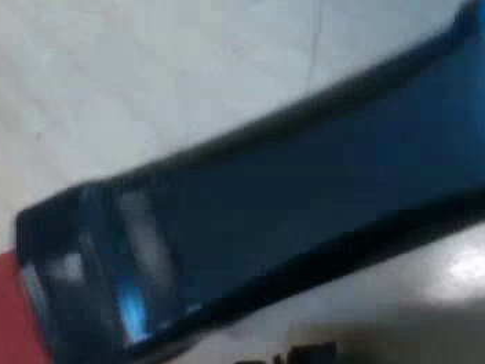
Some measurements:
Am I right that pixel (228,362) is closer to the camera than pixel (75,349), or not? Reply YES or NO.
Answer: NO
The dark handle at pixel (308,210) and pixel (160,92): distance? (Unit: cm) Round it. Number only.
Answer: 5
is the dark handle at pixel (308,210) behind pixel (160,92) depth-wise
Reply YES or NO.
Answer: NO
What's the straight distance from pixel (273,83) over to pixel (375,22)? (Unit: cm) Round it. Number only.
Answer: 2
